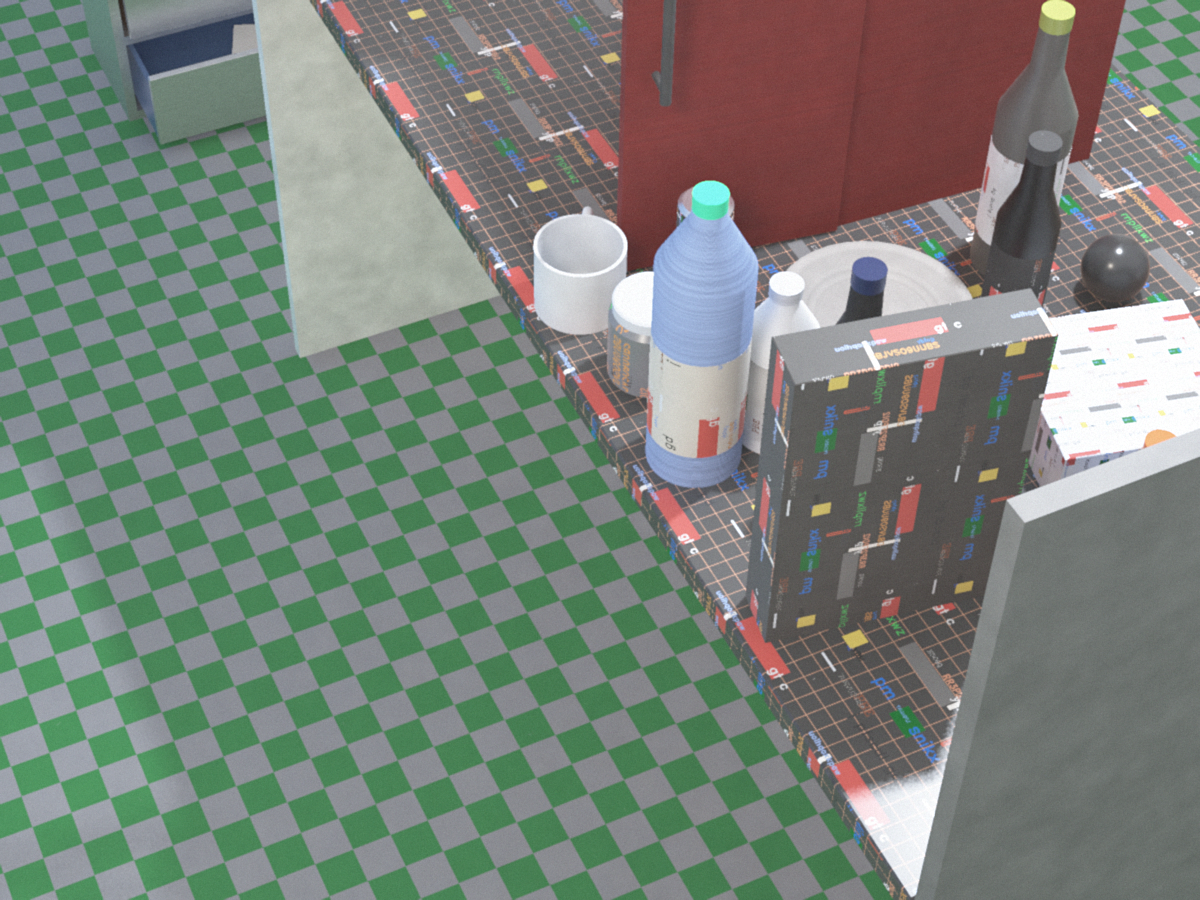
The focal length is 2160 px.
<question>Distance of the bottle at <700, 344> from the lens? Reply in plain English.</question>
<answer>I'd say 1.83 metres.</answer>
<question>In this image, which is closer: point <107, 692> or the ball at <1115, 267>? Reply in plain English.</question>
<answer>Pretty sure it's the ball at <1115, 267>.</answer>
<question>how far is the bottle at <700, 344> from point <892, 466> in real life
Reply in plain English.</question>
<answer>Approximately 0.21 metres.</answer>
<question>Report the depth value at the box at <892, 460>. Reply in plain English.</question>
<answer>Maybe 1.71 metres.</answer>
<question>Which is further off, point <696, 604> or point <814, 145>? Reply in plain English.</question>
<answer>It would be point <696, 604>.</answer>
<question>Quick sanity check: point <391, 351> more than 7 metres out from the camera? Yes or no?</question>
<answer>No.</answer>
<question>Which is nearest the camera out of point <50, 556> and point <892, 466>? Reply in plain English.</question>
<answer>I'd say point <892, 466>.</answer>
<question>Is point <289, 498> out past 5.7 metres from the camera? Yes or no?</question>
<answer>No.</answer>
